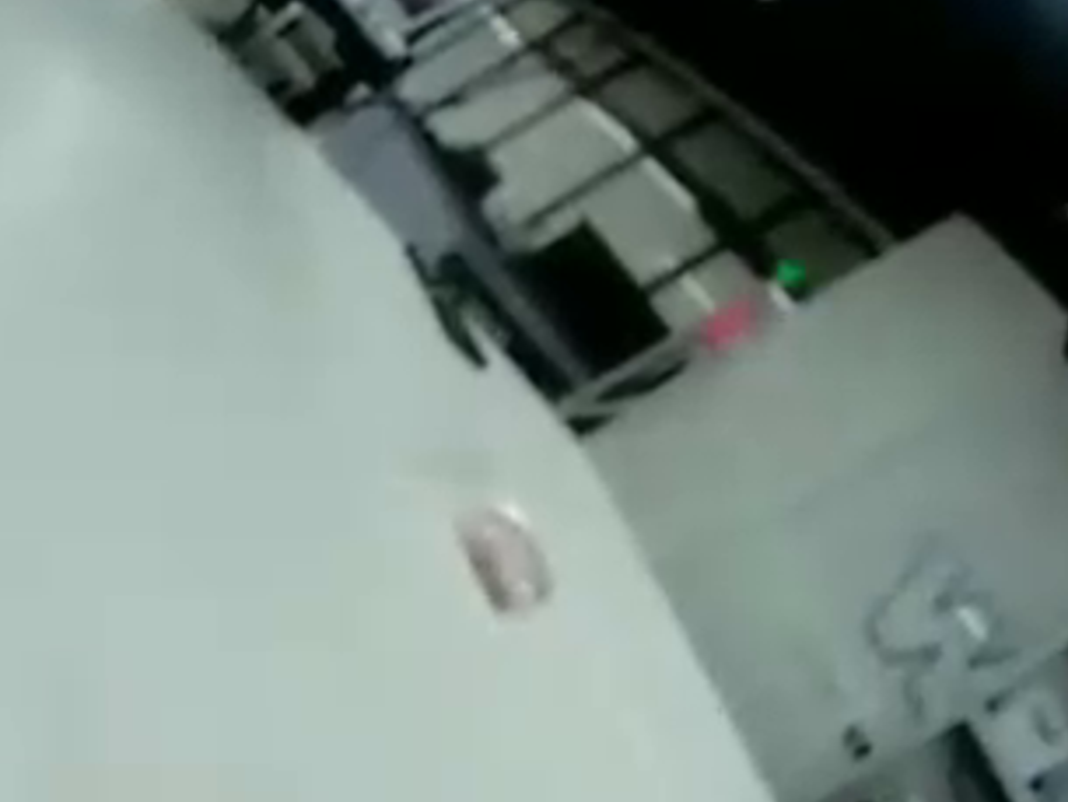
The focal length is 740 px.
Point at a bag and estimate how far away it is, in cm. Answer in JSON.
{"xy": [498, 558], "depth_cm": 44.3}
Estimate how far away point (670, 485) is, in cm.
290.4
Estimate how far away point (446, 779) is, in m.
0.272
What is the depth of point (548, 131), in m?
4.477
